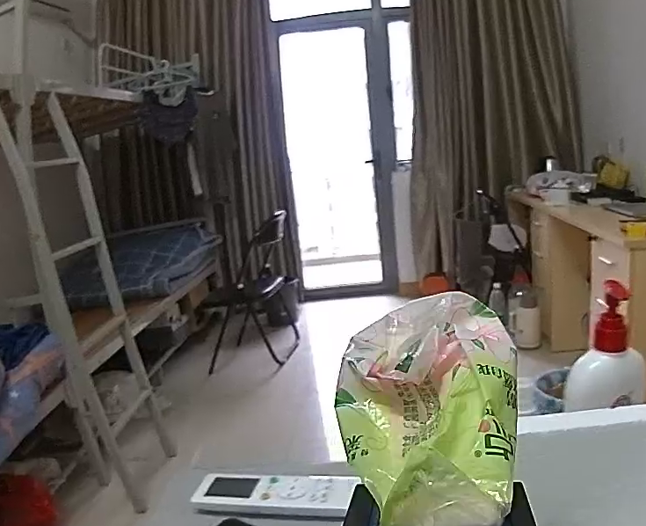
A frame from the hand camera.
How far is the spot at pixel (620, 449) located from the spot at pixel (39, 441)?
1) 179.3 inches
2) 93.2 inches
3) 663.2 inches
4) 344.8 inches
2
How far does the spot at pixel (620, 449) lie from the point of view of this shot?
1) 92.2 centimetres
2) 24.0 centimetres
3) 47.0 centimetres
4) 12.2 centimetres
2
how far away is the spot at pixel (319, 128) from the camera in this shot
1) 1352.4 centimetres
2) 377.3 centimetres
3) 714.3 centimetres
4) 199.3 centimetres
2
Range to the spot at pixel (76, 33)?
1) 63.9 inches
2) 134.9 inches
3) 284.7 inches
2
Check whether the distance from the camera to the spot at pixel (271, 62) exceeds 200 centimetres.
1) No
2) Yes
2
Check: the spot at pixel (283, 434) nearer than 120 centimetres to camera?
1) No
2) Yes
1
